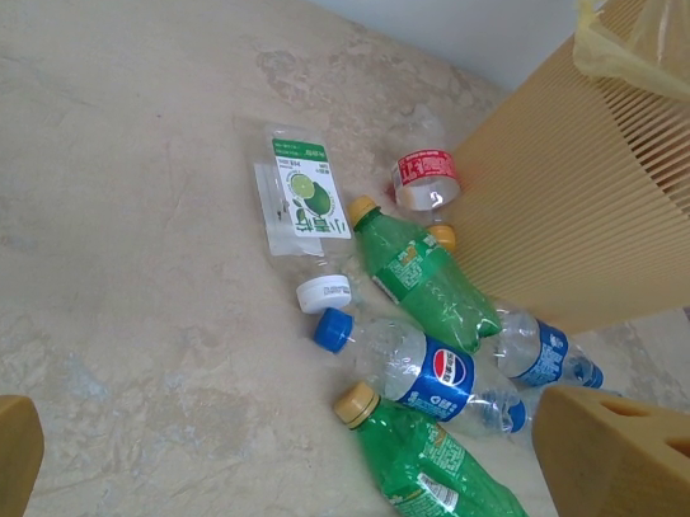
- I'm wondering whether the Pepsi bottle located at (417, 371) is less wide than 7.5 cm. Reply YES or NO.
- YES
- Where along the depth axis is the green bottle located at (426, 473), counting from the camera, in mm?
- Looks like 334 mm.
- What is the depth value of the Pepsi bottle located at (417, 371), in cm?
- Depth: 35.0 cm.
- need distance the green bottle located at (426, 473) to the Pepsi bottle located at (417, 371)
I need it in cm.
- Roughly 6.7 cm in a straight line.
